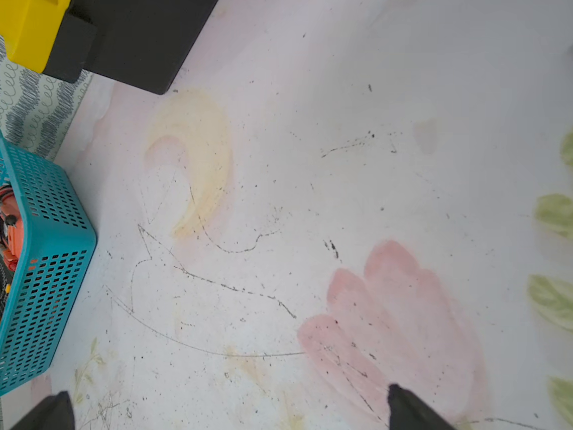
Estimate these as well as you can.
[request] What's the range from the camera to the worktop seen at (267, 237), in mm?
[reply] roughly 280 mm
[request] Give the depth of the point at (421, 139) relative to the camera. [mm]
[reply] roughly 223 mm
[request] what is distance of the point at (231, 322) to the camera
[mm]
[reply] roughly 296 mm
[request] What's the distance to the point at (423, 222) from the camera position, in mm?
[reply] roughly 219 mm
